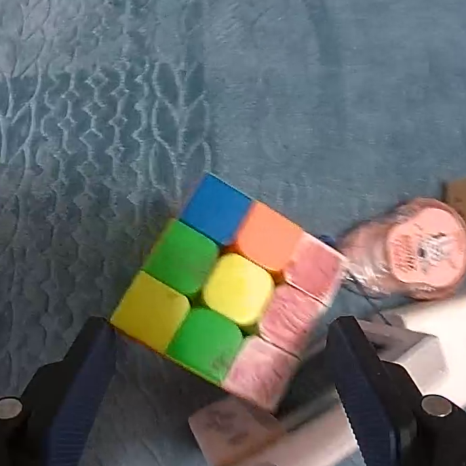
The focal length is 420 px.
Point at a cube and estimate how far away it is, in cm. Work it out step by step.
Location: (226, 284)
Edge pixels: (209, 274), (266, 305)
Apparent span = √((266 − 209)² + (305 − 274)²) = 65 px
Actual span ≈ 1.9 cm
Distance = focal length × actual span ÷ apparent span = 420 × 1.9 ÷ 65 = 12.3 cm
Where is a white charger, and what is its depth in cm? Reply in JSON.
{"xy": [440, 355], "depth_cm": 12.8}
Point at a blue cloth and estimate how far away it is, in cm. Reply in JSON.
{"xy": [94, 91], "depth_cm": 17.4}
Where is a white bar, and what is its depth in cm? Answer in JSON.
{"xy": [277, 457], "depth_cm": 11.1}
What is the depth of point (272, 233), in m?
0.12
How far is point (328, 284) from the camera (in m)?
0.12
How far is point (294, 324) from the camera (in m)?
0.12
